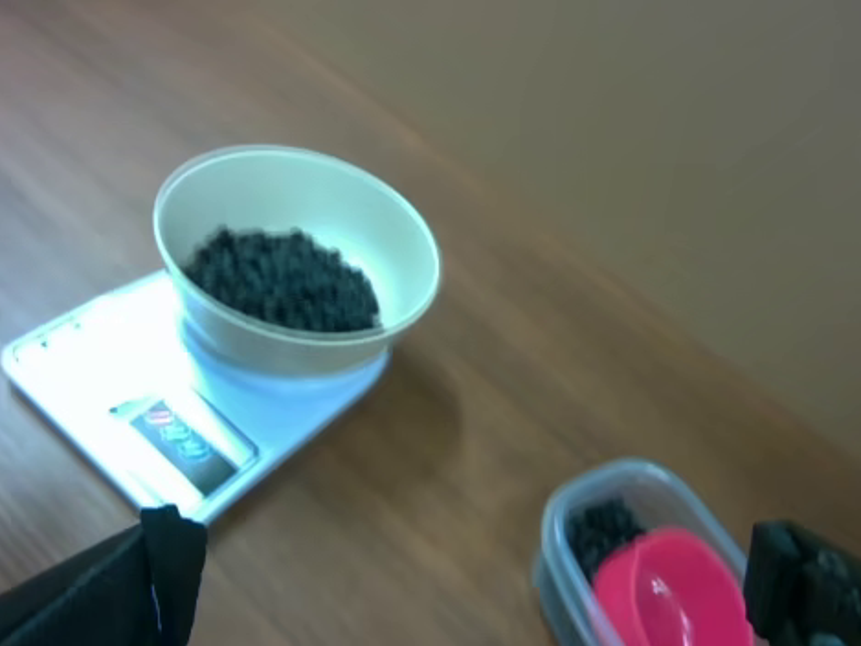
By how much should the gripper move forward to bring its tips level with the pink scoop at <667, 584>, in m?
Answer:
0.189 meters
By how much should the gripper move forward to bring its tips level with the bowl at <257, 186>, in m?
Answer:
0.333 meters
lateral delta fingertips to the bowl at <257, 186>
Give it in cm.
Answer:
14.9 centimeters left
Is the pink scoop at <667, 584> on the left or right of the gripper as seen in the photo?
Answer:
Right
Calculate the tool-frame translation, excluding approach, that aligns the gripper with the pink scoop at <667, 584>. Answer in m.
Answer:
0.114 meters right, 0.216 meters down
